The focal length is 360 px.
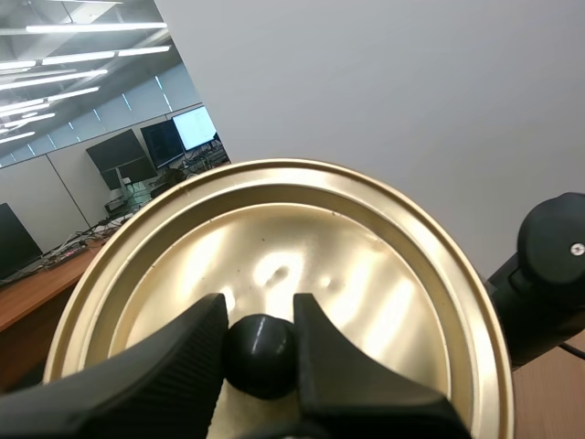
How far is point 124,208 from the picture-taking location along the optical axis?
3.262 m

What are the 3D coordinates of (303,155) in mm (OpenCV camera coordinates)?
(9, -117, 664)

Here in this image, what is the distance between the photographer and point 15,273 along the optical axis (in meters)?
2.383

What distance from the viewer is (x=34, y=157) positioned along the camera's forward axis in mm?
2750

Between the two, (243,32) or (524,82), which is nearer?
(524,82)

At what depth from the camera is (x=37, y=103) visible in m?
3.924

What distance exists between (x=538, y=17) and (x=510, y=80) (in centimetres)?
7.5

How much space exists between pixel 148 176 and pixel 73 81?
200.9 centimetres

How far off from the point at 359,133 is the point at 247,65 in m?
0.232

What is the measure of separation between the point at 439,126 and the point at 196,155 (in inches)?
163.37

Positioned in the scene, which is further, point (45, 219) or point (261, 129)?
point (45, 219)

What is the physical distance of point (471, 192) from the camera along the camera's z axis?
1.871 ft

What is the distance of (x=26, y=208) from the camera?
8.628 feet

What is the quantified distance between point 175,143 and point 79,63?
1525 millimetres

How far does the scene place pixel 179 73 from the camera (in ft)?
14.715

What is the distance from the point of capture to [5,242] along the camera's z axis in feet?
7.729

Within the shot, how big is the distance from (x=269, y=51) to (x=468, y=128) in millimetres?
342

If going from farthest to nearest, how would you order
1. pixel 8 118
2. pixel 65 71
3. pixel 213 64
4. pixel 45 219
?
pixel 65 71 → pixel 8 118 → pixel 45 219 → pixel 213 64

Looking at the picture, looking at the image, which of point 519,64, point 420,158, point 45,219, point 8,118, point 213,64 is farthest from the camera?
point 8,118

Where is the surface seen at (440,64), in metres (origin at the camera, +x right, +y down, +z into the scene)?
(0.200, -0.219, 0.501)

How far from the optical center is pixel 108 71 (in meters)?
4.241

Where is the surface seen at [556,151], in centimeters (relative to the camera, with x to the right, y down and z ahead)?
(36.0, -9.4, 49.3)

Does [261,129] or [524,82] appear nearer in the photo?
[524,82]
